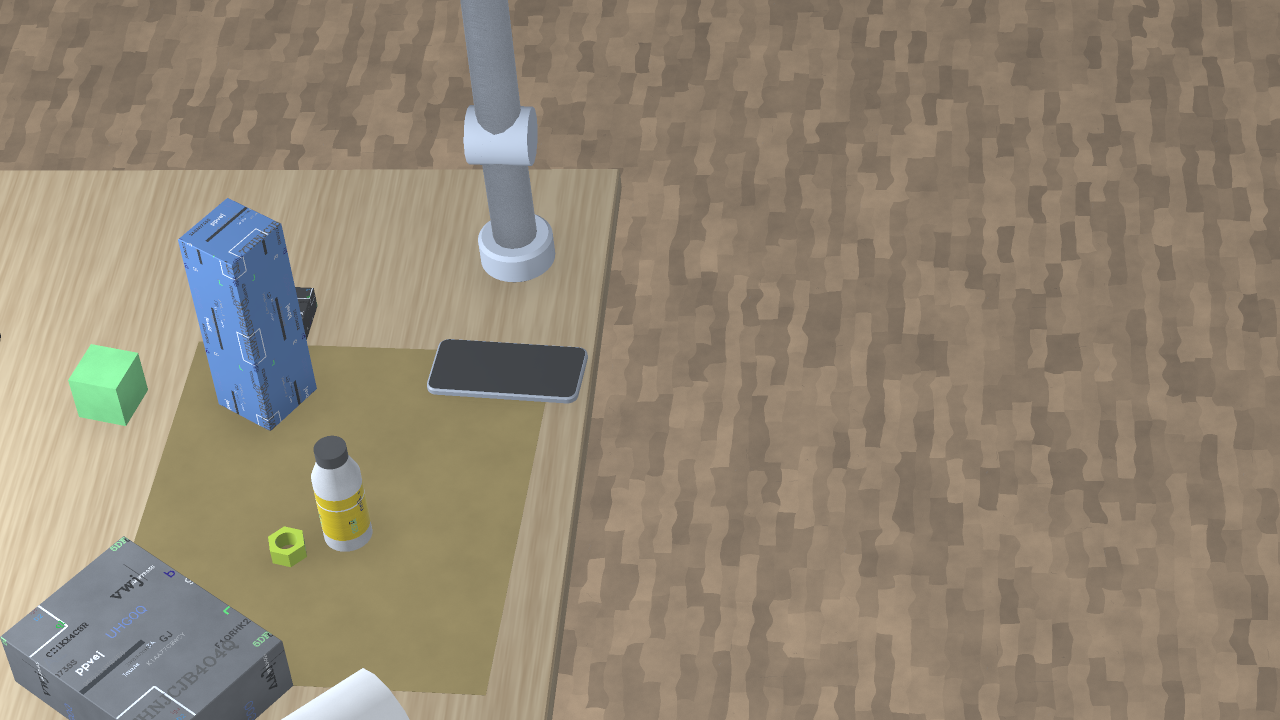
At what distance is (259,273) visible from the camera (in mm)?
2788

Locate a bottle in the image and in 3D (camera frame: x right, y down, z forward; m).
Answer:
(340, 496), at (-0.273, 0.124, 2.732)

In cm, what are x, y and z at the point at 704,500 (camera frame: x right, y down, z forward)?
(8.4, 18.4, 392.3)

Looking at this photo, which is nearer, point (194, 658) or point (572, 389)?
point (194, 658)

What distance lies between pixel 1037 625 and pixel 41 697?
147.1 cm

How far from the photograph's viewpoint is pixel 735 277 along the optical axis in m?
4.220

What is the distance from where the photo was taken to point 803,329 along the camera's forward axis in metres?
4.136

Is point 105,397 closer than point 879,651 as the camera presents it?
Yes

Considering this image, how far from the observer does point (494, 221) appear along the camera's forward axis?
2996mm

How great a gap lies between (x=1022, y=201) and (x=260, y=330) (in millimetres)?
1731

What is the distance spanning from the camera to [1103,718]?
142.53 inches

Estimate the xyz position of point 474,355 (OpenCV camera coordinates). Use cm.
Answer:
(-16.2, -0.4, 294.4)

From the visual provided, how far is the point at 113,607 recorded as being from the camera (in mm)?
2672

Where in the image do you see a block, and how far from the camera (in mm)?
(108, 385), 2892 mm

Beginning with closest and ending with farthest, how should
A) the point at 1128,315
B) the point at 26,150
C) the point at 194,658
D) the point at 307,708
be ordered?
the point at 307,708 < the point at 194,658 < the point at 1128,315 < the point at 26,150

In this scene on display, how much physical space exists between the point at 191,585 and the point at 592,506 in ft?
4.240

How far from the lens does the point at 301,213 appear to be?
3127 mm

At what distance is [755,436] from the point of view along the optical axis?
399.8 cm

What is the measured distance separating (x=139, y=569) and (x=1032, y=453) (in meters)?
1.570
